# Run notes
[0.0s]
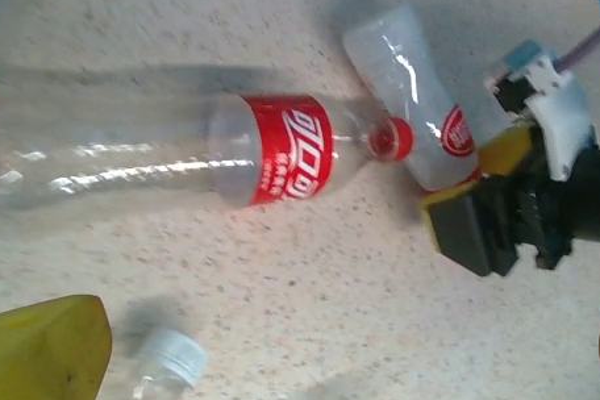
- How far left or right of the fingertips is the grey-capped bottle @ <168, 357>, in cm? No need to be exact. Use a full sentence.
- Compared with the fingertips, the grey-capped bottle @ <168, 357> sits off to the side by 8 centimeters to the left.
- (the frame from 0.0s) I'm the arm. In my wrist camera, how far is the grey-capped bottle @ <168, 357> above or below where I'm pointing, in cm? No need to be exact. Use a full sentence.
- Looking through the wrist camera, the vertical separation between the gripper's forward line and the grey-capped bottle @ <168, 357> is 12 centimeters down.
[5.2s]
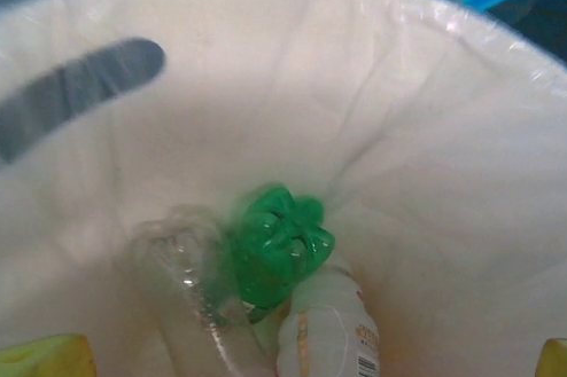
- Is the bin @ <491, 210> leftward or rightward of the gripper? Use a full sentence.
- To grasp the bin @ <491, 210>, the jaws have to slide right.
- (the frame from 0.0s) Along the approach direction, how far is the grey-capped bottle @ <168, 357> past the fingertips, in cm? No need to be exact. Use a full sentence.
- Only counting the approach direction, the grey-capped bottle @ <168, 357> is forward of the fingertip plane by 9 centimeters.
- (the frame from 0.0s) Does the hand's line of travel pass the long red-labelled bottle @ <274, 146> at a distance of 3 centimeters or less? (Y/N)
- N
